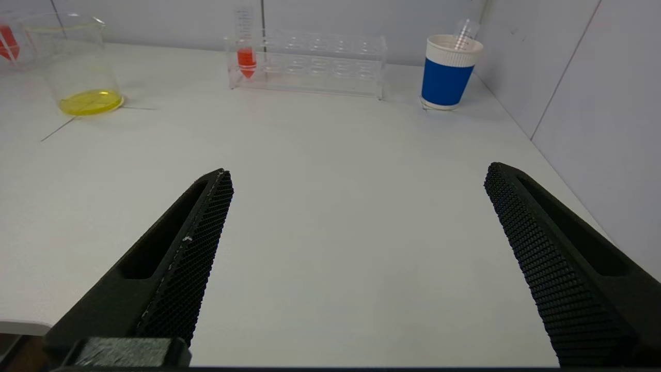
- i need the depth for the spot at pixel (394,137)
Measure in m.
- That's 0.433 metres.
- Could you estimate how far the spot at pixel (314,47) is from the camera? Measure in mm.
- Estimated at 662 millimetres.
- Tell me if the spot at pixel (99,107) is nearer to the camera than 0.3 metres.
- no
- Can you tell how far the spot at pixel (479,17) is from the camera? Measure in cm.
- 62.2 centimetres, roughly.
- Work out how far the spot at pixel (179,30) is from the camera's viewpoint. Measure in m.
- Close to 0.649 metres.
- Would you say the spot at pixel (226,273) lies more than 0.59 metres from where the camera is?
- no
